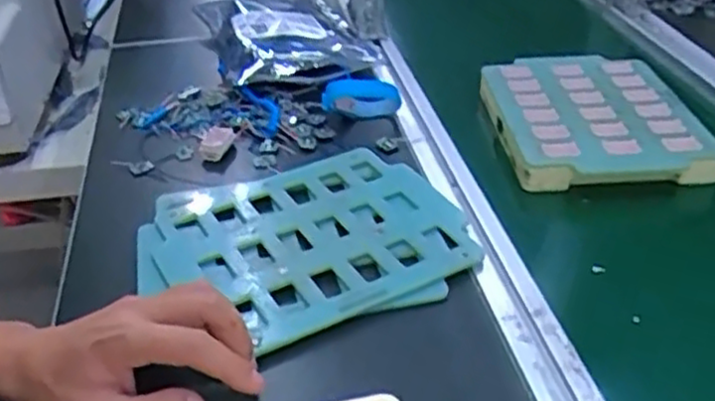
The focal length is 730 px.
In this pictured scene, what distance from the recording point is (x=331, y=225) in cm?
57.9

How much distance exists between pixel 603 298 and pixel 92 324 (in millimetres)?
533

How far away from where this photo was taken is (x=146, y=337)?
39.2 cm

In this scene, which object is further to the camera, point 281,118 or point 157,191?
point 281,118

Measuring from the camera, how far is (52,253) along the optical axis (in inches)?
58.69

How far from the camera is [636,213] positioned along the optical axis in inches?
26.84

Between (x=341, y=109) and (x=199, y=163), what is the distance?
0.154 metres

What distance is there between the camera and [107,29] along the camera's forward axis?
1.078 m

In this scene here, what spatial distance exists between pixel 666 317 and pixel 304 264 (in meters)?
0.409

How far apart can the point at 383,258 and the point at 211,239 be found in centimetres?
13.5

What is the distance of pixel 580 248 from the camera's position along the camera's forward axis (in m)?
0.714

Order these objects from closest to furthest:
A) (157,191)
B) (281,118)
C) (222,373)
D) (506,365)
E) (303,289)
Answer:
1. (222,373)
2. (506,365)
3. (303,289)
4. (157,191)
5. (281,118)

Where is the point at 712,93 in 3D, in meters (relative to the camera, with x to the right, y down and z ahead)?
(0.382, -0.115, 0.784)

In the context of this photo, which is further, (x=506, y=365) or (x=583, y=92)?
(x=583, y=92)

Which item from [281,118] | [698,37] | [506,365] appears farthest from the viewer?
[698,37]

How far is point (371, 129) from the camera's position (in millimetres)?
727

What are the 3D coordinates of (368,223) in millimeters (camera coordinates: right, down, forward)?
(9, 19, 579)

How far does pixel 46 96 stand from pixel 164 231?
453 millimetres

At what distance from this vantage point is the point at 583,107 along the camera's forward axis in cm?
70.9

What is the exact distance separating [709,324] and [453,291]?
0.366 metres

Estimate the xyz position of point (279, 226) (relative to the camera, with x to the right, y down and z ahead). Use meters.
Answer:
(-0.063, 0.021, 0.586)

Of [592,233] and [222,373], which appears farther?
[592,233]

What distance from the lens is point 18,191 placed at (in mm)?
827
